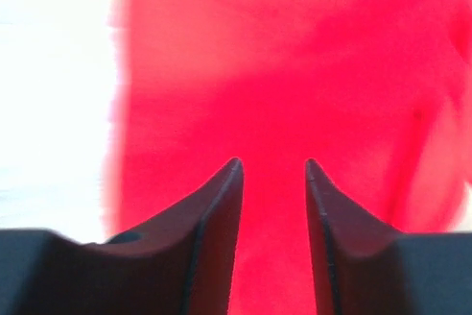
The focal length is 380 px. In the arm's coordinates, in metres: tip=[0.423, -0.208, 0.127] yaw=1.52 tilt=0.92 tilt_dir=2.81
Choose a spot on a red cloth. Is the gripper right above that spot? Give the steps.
Red cloth: pixel (368, 29)
Where the gripper would land: (223, 147)
Offset right in the image ≈ 0.111 m
Offset up in the image ≈ 0.087 m
Image right, in the arm's axes = (cos(yaw), sin(yaw)) = (cos(1.52), sin(1.52)) = (0.051, 0.999)
Image up, in the arm's axes = (-sin(yaw), cos(yaw)) = (-0.999, 0.051)
Move = offset right × image right + offset up × image up = 0.111 × (0.051, 0.999) + 0.087 × (-0.999, 0.051) = (-0.081, 0.115) m
Target = tip + move = (0.423, -0.208) + (-0.081, 0.115) = (0.342, -0.093) m
Length of the move = √((-0.081)² + 0.115²) = 0.141 m
Lined up (within 0.02 m)? 0.141 ≥ 0.02, so no
